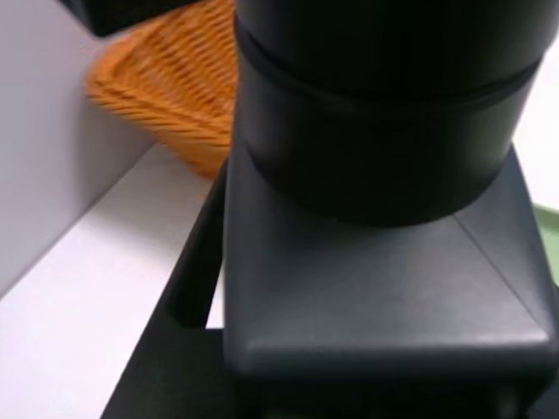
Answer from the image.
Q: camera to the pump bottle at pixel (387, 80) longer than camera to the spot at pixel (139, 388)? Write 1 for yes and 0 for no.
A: 0
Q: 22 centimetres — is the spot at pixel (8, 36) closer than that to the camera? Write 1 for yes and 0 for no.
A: 0
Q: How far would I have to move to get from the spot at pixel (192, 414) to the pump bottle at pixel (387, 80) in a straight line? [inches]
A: 2.0 inches
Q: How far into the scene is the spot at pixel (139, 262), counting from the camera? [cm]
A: 34.9 centimetres
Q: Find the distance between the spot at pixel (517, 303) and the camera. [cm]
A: 6.7 centimetres
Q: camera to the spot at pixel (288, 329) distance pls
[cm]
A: 6.6 centimetres
